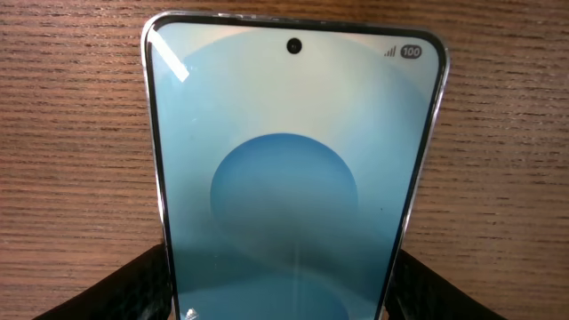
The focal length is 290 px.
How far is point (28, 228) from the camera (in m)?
0.095
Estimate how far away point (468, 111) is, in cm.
8.0
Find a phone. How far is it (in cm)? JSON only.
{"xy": [293, 101], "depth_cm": 7.0}
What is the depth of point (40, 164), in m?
0.086
